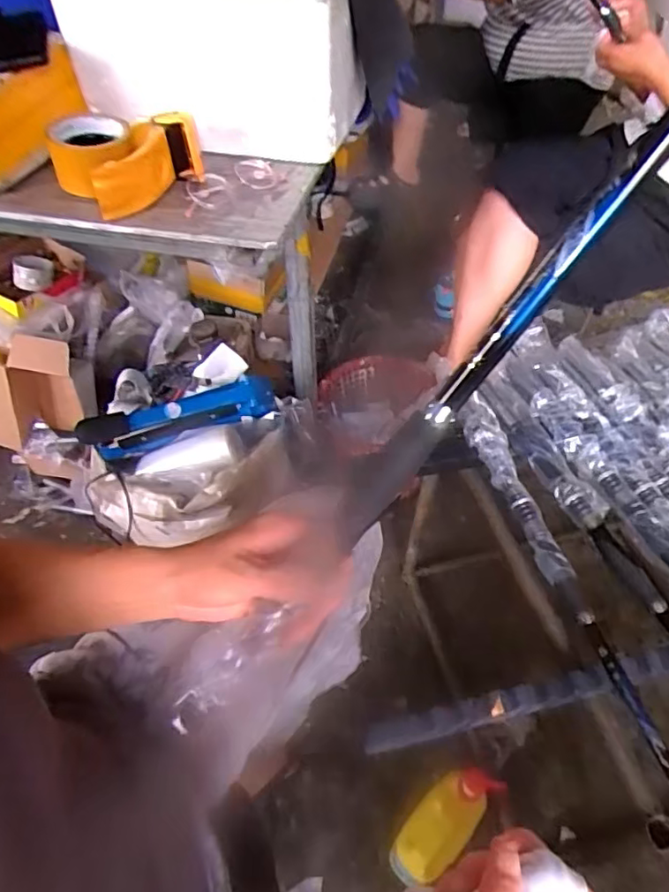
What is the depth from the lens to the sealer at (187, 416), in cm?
94.2
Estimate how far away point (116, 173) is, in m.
0.651
